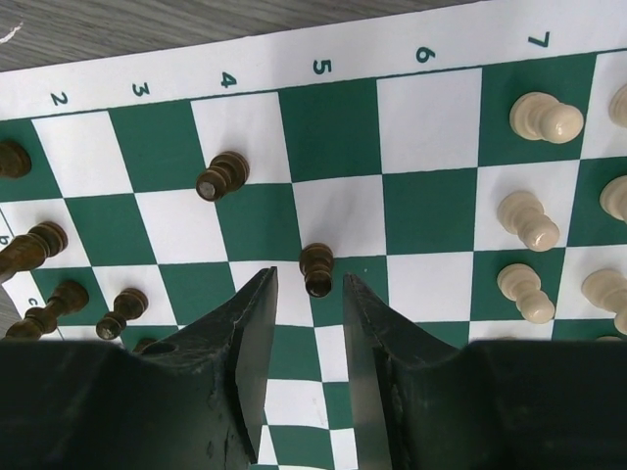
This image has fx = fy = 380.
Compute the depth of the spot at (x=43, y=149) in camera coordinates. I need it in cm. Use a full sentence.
From the viewpoint of this photo, the spot at (x=43, y=149) is 16.9 cm away.
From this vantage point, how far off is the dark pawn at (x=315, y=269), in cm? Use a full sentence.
The estimated depth of the dark pawn at (x=315, y=269) from the camera is 15.4 cm.
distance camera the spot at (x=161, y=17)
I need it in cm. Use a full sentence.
The distance from the camera to the spot at (x=161, y=17) is 14.1 cm.
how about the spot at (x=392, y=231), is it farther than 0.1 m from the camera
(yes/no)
Yes.
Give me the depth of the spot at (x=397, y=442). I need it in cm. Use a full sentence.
In camera coordinates, the spot at (x=397, y=442) has a depth of 6.4 cm.
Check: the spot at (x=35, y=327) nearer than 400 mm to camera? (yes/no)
Yes.
